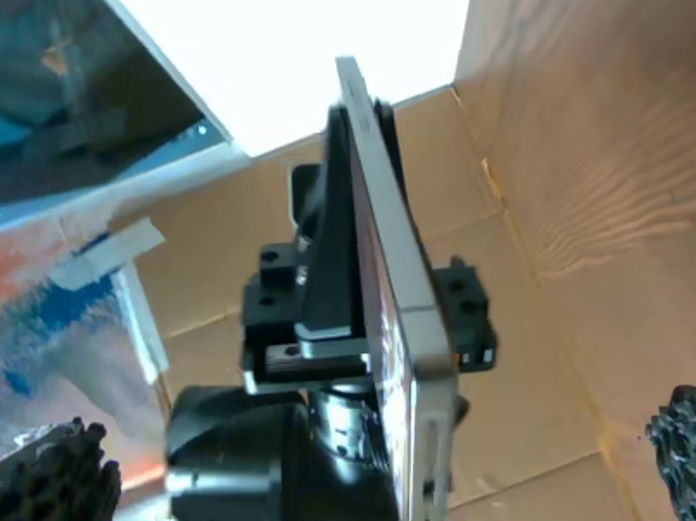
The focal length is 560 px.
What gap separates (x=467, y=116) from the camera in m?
0.89

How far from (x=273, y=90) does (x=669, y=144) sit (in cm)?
50.9

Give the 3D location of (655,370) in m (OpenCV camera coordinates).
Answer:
(0.306, 0.109, 0.550)

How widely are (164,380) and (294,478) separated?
67.9 cm

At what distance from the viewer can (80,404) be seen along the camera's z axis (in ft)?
2.90

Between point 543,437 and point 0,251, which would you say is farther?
point 0,251

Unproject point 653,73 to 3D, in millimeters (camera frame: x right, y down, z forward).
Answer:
(211, -129, 377)

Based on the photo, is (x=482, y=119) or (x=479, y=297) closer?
(x=479, y=297)

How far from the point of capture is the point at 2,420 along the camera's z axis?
89.2 cm

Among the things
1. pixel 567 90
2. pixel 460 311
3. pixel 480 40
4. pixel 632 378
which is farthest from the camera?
pixel 480 40

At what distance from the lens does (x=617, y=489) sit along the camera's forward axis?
81.9 cm

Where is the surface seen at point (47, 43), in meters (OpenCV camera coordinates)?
(-0.315, -0.227, 0.584)

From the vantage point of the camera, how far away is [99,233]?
2.944 ft

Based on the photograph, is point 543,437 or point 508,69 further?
point 543,437

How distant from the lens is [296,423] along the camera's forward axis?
270 mm

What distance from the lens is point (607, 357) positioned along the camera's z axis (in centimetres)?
67.2

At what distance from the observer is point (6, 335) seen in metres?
0.90

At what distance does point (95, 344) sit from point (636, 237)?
0.78 meters

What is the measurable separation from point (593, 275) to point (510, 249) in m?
0.24

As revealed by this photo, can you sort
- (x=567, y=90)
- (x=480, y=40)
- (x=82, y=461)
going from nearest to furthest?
(x=82, y=461)
(x=567, y=90)
(x=480, y=40)

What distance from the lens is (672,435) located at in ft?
0.29

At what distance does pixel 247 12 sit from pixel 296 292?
1.519 ft

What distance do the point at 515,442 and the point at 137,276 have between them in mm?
635
